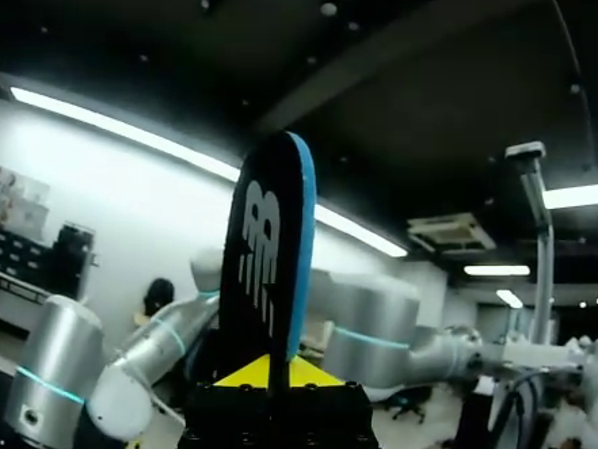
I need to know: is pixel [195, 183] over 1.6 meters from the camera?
yes
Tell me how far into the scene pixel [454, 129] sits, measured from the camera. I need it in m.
That's 2.43 meters.
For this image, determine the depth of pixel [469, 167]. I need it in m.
Roughly 2.82 meters from the viewpoint.
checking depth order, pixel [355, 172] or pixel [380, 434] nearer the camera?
Closer: pixel [380, 434]
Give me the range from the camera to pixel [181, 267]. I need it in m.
2.90 meters or so.
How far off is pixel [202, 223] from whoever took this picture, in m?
I'd say 3.11 meters.
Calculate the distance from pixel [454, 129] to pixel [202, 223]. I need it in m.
Just about 2.87 meters.
